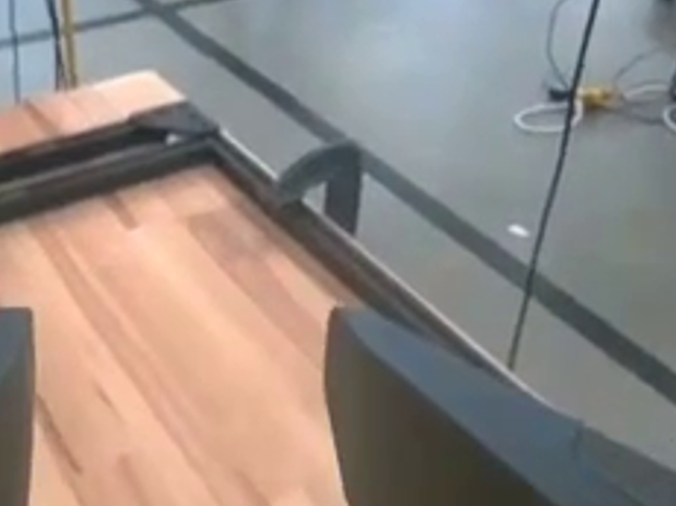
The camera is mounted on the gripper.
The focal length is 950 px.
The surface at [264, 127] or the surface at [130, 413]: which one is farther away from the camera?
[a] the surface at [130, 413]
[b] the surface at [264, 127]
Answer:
[b] the surface at [264, 127]
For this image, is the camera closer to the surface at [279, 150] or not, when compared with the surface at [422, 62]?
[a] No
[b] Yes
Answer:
[b] Yes
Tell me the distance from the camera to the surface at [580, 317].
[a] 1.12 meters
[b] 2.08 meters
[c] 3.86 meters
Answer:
[b] 2.08 meters
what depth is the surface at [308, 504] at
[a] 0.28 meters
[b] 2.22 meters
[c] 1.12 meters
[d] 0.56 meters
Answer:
[d] 0.56 meters
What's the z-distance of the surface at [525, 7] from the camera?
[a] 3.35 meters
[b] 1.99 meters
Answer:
[a] 3.35 meters
